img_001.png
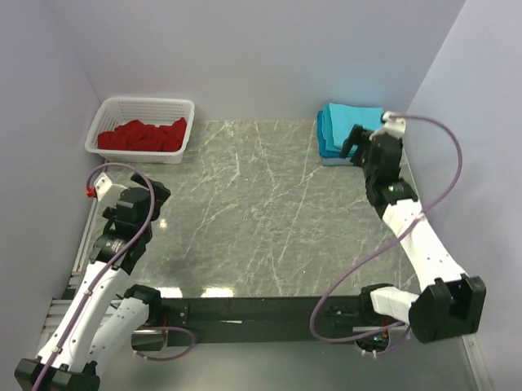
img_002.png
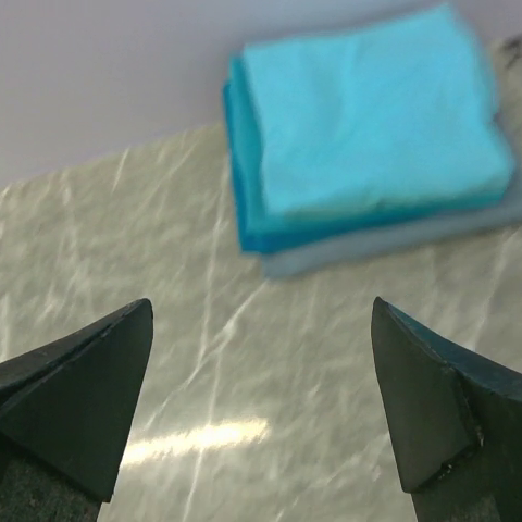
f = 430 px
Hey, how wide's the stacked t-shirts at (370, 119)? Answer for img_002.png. About 247 mm.
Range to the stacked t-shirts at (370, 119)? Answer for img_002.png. About 381 mm.
